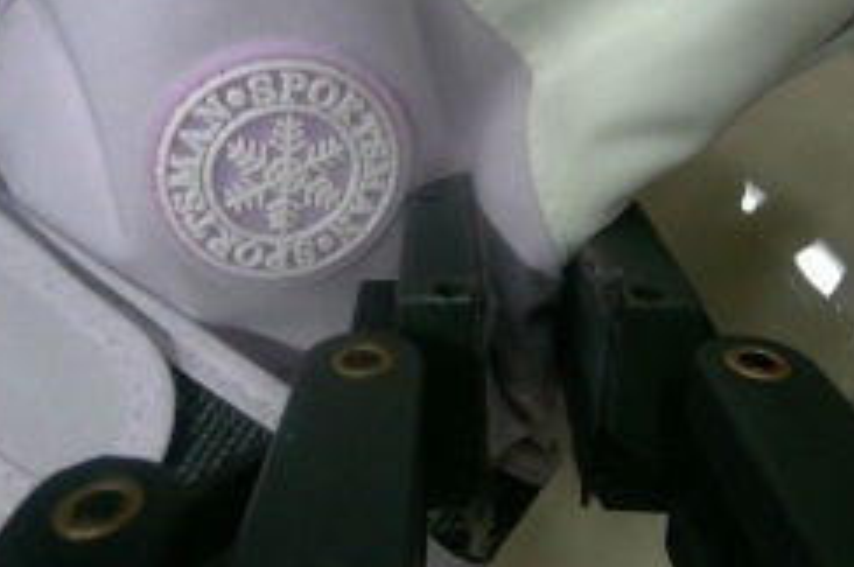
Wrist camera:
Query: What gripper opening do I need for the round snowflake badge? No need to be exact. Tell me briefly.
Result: Somewhere near 27 mm.
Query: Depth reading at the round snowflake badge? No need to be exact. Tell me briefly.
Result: Roughly 86 mm.
